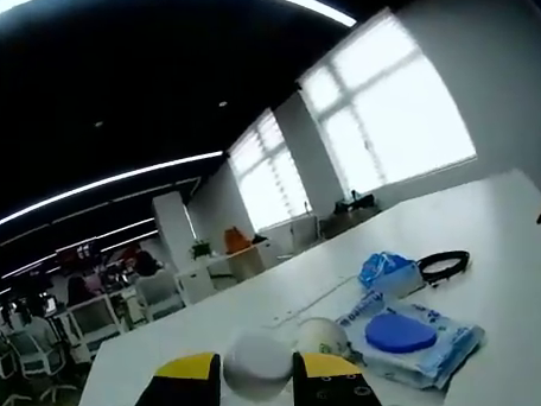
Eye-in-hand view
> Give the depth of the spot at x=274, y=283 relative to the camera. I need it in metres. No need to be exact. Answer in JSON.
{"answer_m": 0.9}
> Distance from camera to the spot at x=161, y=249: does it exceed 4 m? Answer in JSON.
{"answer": true}
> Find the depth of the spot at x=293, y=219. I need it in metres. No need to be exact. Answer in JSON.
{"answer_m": 4.3}
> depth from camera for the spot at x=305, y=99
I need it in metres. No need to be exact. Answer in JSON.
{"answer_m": 3.3}
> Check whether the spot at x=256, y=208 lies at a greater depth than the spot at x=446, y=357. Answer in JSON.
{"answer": true}
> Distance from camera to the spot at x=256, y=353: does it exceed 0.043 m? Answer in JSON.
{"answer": true}
